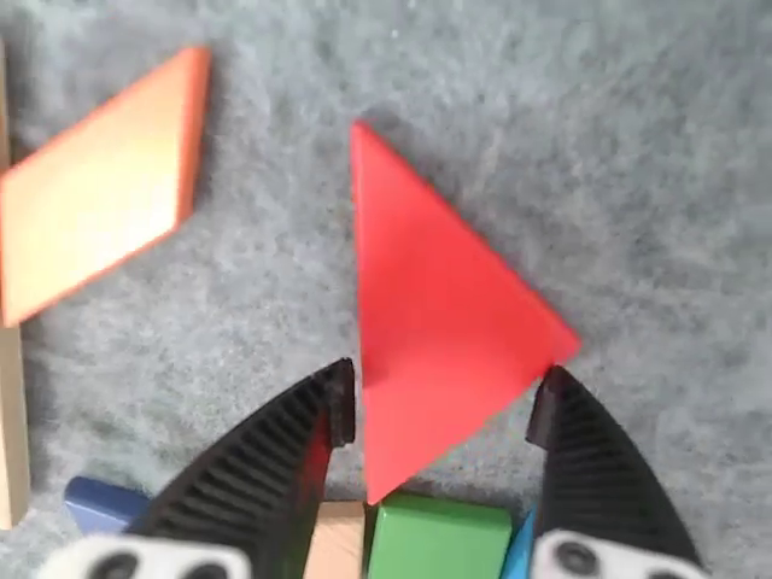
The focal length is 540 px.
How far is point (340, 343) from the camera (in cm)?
13.2
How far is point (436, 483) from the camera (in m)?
0.149
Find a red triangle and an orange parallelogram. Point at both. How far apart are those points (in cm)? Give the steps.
Red triangle: pixel (456, 337), depth ≈ 11.9 cm
Orange parallelogram: pixel (109, 187), depth ≈ 10.9 cm
Gap in the image plane ≈ 7.7 cm
Depth gap = 11.9 - 10.9 = 1.0 cm
Straight-line distance = √(gap in the image plane² + depth gap²) = √(7.7² + 1.0²) = 7.8 cm
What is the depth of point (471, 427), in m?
0.127
